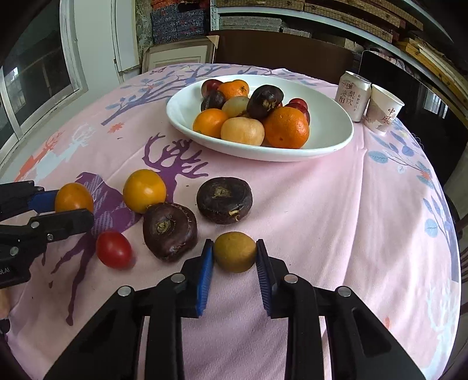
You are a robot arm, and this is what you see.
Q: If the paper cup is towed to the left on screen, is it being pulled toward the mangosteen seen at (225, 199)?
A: Yes.
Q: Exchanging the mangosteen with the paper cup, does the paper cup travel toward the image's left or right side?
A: Left.
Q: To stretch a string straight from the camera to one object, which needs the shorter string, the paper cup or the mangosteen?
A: The mangosteen.
